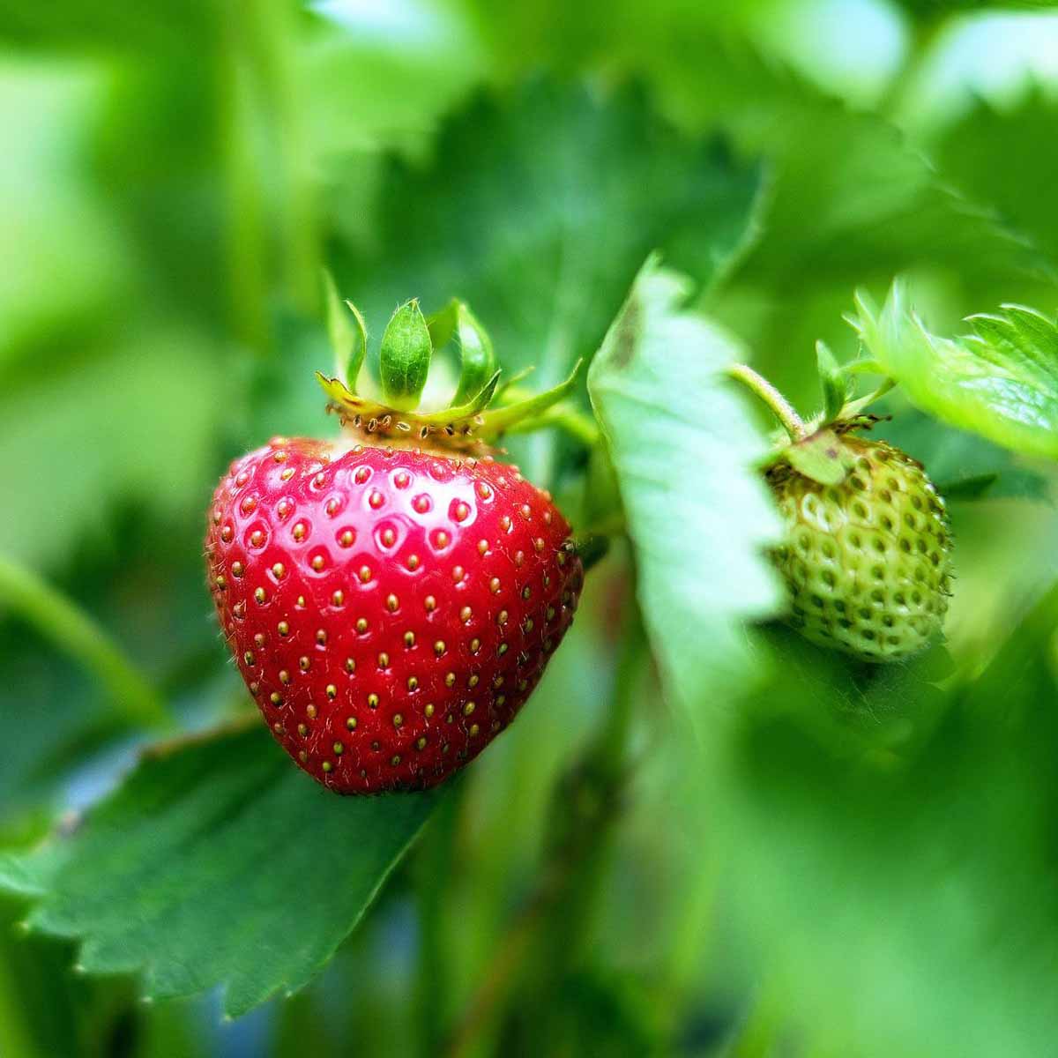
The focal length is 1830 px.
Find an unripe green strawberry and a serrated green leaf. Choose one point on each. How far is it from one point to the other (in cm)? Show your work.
Unripe green strawberry: at (866, 552), depth ~ 15.7 cm
Serrated green leaf: at (687, 488), depth ~ 14.0 cm
Gap across the image ~ 1.8 cm
Depth gap = 15.7 - 14.0 = 1.7 cm
Distance = sqrt(gap across the image**2 + depth gap**2) = sqrt(1.8**2 + 1.7**2) = 2.5 cm
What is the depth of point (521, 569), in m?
0.167
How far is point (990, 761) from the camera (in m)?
0.136
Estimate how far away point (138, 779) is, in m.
0.195
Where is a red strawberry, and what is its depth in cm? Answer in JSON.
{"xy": [387, 604], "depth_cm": 16.3}
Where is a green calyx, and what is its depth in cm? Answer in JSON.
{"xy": [412, 375], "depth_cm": 17.2}
